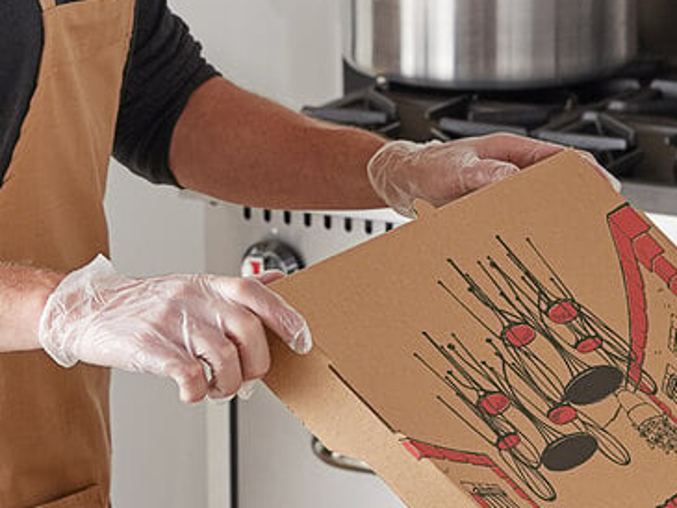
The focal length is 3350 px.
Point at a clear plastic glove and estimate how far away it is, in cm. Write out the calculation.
Location: (169, 327)
Opposite edges: (41, 316), (310, 340)
Size in the image = sqrt((310 - 41)^2 + (340 - 316)^2) = 270 px
True size: about 16.8 cm
Depth = focal length * true size / size in the image = 3350 * 16.8 / 270 = 208.4 cm
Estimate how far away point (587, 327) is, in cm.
222.8
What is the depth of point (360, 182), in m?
2.673
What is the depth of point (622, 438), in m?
2.179
